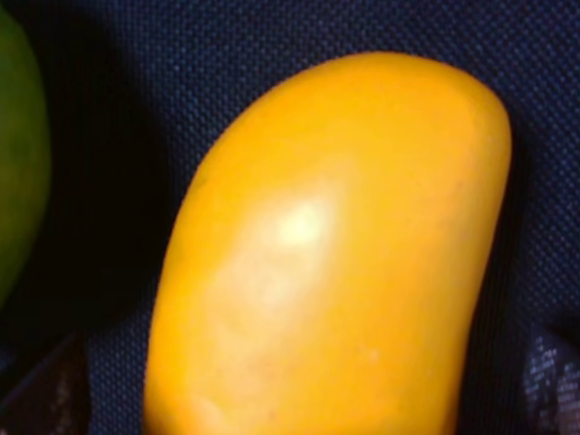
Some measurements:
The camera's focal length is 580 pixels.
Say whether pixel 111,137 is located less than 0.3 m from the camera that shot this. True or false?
True.
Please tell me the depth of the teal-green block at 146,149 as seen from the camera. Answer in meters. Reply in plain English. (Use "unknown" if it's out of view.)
unknown
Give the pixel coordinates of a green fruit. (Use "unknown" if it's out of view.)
3,155
